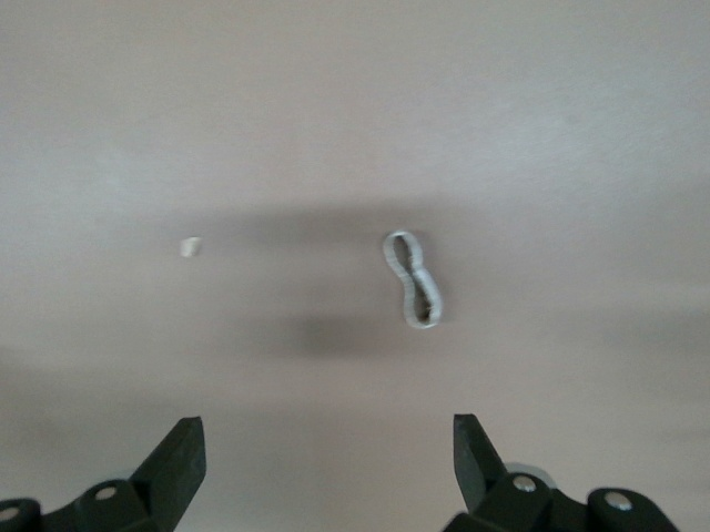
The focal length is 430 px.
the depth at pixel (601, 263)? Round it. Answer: Approx. 29 centimeters
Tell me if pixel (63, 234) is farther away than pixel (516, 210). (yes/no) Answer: Yes
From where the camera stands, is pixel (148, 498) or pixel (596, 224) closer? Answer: Pixel (148, 498)
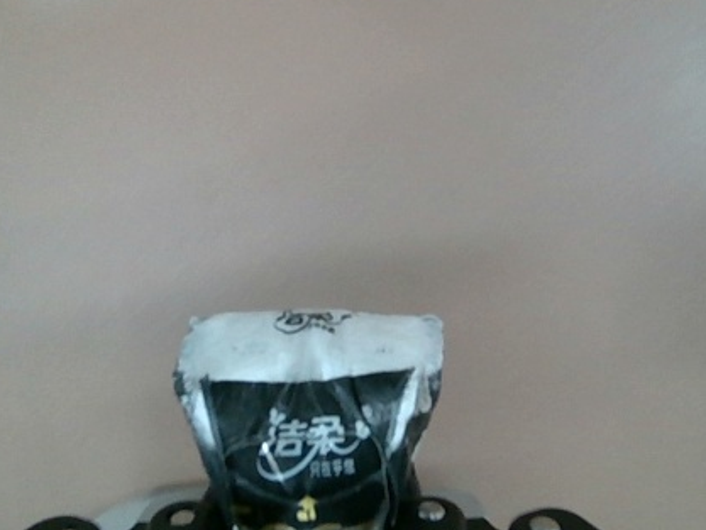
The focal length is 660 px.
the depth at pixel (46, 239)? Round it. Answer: Approx. 41 centimeters
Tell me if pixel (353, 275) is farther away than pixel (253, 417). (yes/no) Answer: Yes
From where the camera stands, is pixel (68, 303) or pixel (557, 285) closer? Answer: Pixel (557, 285)
